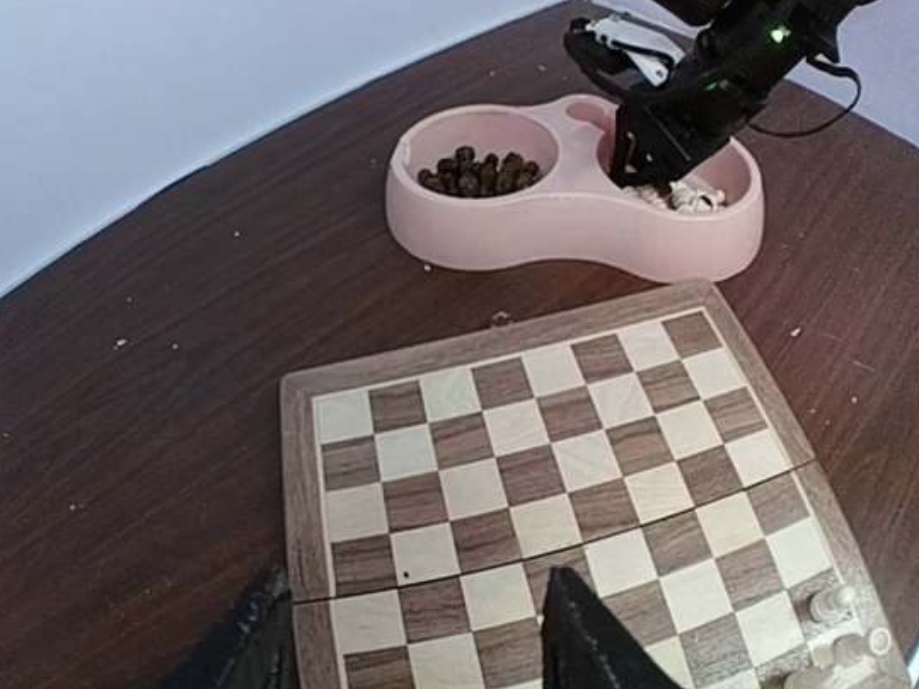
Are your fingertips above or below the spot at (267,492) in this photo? below
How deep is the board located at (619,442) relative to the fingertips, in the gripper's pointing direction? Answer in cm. roughly 17 centimetres
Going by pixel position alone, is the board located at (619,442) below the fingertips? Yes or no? no
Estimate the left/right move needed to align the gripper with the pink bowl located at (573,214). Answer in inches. right by 4 inches
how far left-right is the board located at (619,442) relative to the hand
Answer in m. right by 0.11 metres
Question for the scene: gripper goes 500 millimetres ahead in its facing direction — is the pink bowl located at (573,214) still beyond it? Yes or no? no
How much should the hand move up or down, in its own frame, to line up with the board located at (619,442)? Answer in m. down by 0.10 metres
